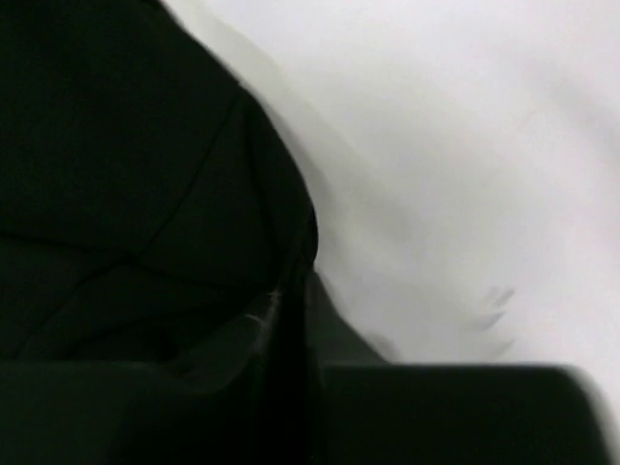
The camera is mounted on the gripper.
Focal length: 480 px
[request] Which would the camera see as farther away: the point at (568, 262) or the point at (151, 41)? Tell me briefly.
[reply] The point at (568, 262) is deeper.
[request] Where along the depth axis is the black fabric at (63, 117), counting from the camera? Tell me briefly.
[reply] Approximately 0.143 meters.
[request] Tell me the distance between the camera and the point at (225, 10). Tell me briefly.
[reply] Close to 0.143 meters.
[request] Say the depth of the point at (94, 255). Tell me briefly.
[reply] That's 0.156 meters.
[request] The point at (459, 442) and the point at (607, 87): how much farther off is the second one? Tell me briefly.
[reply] My estimate is 0.136 meters.
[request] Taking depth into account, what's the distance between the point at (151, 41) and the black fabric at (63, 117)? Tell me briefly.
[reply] My estimate is 0.035 meters.
